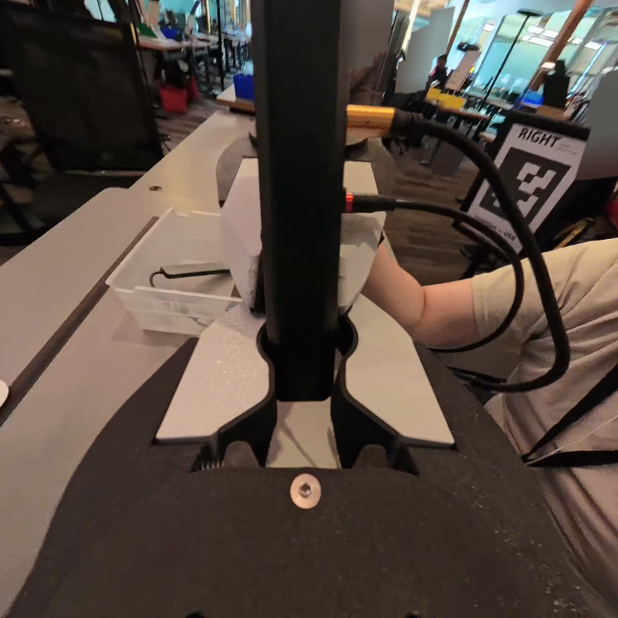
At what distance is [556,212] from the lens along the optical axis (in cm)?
60.2

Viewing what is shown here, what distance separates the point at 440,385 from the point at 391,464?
0.088ft

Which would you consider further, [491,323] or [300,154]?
[491,323]

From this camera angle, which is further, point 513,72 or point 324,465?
point 513,72

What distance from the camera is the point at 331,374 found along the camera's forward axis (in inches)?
3.80

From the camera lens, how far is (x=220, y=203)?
12.4 cm

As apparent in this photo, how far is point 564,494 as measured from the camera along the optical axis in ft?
1.025

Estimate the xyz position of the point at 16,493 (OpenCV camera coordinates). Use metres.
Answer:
(-0.279, 0.177, 0.248)

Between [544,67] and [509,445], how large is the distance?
22.622 ft

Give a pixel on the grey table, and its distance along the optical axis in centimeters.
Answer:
(50,267), 45.3 centimeters

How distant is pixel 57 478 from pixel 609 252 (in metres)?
0.641

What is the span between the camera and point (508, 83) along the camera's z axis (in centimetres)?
478.4

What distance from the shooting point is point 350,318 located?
0.341 ft

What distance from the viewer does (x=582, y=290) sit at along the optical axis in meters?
0.304

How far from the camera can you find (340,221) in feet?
0.249

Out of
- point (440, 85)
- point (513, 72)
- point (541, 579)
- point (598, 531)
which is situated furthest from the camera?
point (513, 72)

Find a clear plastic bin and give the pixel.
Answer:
[167, 301]

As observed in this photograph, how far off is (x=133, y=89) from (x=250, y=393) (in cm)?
167.3

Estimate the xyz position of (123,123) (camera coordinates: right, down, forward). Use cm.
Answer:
(-86.0, -85.8, 120.1)
